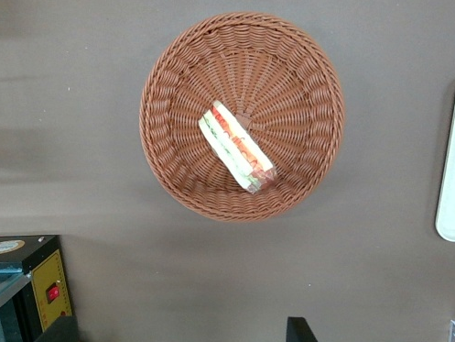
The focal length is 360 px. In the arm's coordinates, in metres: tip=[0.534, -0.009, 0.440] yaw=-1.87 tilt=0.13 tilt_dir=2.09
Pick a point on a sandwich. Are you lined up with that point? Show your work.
Sandwich: pixel (235, 146)
Spot straight below the gripper: (225, 173)
Gap right in the image ≈ 0.018 m
Gap up in the image ≈ 0.050 m
Image right, in the arm's axes = (cos(yaw), sin(yaw)) = (cos(-1.87), sin(-1.87)) = (-0.295, -0.956)
Image up, in the arm's axes = (-sin(yaw), cos(yaw)) = (0.956, -0.295)
Move = gap right × image right + gap up × image up = 0.018 × (-0.295, -0.956) + 0.050 × (0.956, -0.295) = (0.042, -0.032) m
Target = tip + move = (0.534, -0.009) + (0.042, -0.032) = (0.576, -0.041) m
Distance to move = √(0.042² + (-0.032)²) = 0.053 m
Lined up (within 0.02 m)? 0.053 ≥ 0.02, so no
